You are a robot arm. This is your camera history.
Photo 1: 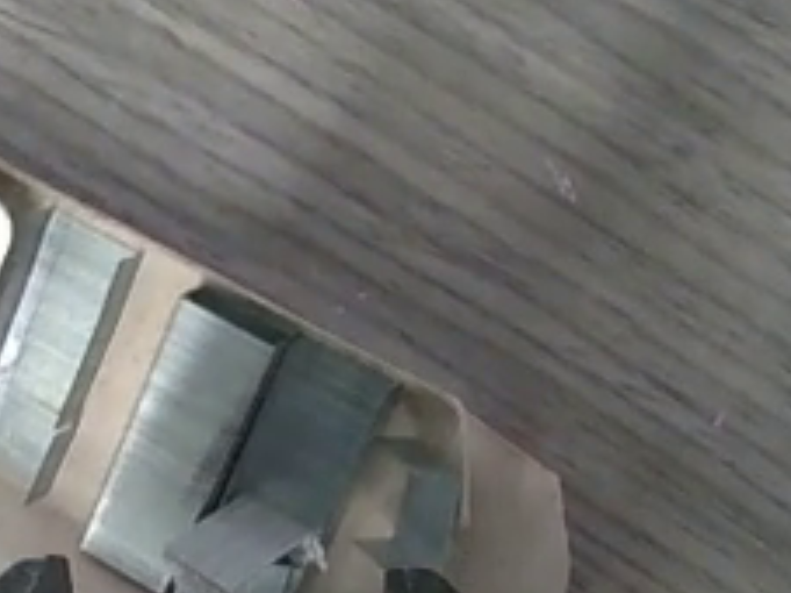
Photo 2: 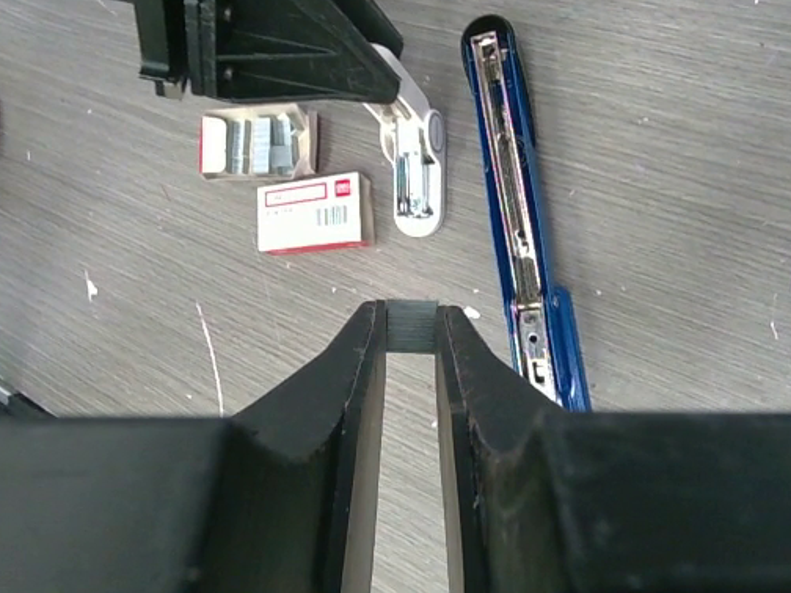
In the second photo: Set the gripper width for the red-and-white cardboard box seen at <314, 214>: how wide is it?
roughly 4.0cm
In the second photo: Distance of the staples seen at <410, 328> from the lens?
roughly 14.5cm
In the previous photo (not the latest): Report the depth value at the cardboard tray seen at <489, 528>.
roughly 15.2cm
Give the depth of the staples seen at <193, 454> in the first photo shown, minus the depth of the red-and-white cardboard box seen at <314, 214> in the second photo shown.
-18.8cm
